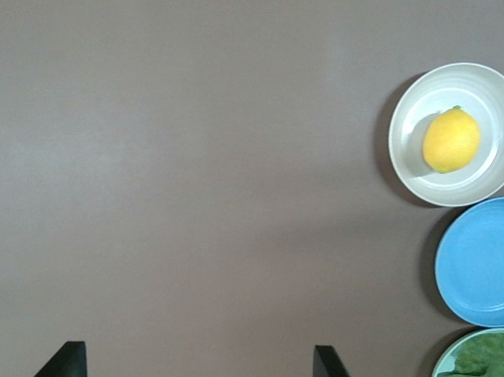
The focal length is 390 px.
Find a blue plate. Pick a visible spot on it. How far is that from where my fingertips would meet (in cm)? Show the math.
Where the fingertips would meet: at (200, 364), depth ≈ 16.4 cm
Blue plate: at (487, 256), depth ≈ 57.3 cm
Forward = object depth − fingertip depth = 57.3 − 16.4 = 40.9 cm
Right of the fingertips ≈ 40.5 cm
Down from the fingertips ≈ -0.5 cm
Straight-line distance = √(forward² + right² + down²) = √(40.9² + 40.5² + (-0.5)²) = 57.6 cm
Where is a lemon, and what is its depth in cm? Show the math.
Pixel: (452, 137)
Opposite edges: (429, 125), (472, 157)
Apparent size = √((472 − 429)² + (157 − 125)²) = 54 px
Physical size ≈ 6.8 cm
Depth = focal length × physical size ÷ apparent size = 390 × 6.8 ÷ 54 = 49.1 cm
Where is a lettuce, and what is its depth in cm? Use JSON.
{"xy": [492, 358], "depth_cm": 59.1}
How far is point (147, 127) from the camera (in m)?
0.539
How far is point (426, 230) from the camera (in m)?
0.574
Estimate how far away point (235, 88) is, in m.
0.536
